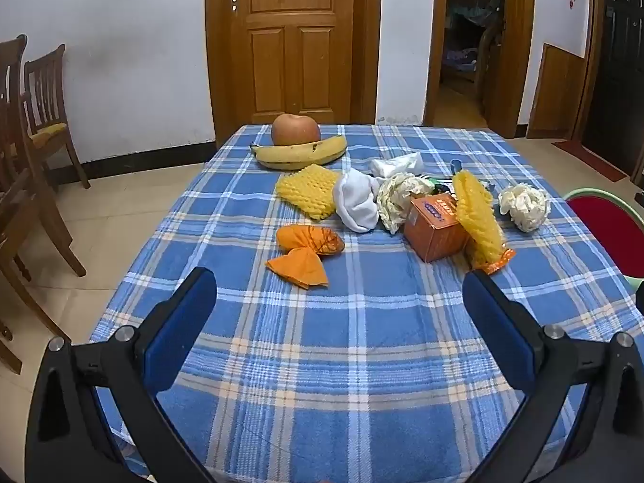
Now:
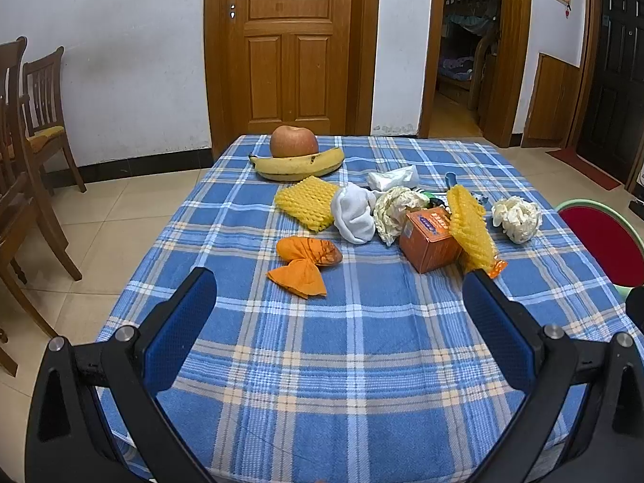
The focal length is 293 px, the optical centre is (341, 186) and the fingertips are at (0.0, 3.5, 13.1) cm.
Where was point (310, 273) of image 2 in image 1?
[311, 262]
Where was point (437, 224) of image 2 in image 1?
[442, 211]
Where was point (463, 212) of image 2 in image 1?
[470, 198]
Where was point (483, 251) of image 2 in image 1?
[491, 238]
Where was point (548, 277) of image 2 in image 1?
[557, 267]
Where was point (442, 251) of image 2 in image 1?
[448, 239]
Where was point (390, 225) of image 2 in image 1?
[394, 213]
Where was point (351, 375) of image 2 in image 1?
[353, 369]
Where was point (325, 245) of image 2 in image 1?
[327, 233]
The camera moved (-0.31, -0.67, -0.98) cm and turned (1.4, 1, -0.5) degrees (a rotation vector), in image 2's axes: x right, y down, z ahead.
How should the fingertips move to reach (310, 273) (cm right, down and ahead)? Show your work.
In image 1: (311, 262)
Lens distortion: small
Without the rotation = (311, 262) rotated by (-1.4, -1, 0.5) degrees = (305, 270)
Parallax in x = 305 − 310 = -5 px, too small to triangulate
Estimated depth ≈ 25.0 cm
Right of the camera ≈ -2.8 cm
Down from the camera ≈ 7.7 cm
From the fingertips = (right, down, depth) − fingertips = (-2.8, 7.7, 25.0) − (0.0, 3.5, 13.1) = (-2.8, 4.2, 11.9) cm
Between the fingers? no
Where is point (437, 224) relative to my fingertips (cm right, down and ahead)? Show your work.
In image 1: (442, 211)
Lens distortion: small
Without the rotation = (442, 211) rotated by (-1.4, -1, 0.5) degrees = (436, 219)
Parallax in y = 219 − 224 = -5 px, too small to triangulate
Estimated depth ≈ 26.7 cm
Right of the camera ≈ 9.1 cm
Down from the camera ≈ 3.7 cm
From the fingertips = (right, down, depth) − fingertips = (9.1, 3.7, 26.7) − (0.0, 3.5, 13.1) = (9.1, 0.2, 13.6) cm
Between the fingers? no
